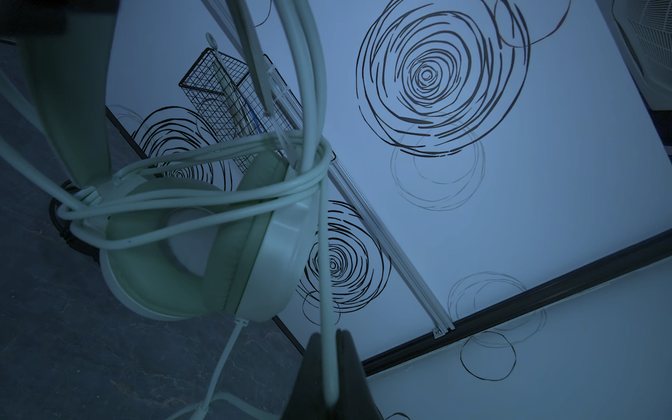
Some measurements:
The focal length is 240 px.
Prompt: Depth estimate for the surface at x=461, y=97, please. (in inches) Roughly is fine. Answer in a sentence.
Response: The camera is 19 inches from the surface at x=461, y=97.

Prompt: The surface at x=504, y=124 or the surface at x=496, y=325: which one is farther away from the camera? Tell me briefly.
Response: Looks like the surface at x=496, y=325.

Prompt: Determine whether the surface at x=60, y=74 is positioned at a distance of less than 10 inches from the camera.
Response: yes

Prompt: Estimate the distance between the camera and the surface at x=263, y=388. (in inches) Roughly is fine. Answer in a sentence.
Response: It's 22 inches away.

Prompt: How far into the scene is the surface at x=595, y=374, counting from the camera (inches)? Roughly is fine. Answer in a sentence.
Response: I'd say 16 inches.

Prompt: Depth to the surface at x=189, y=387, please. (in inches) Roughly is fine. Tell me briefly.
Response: Roughly 18 inches from the viewpoint.

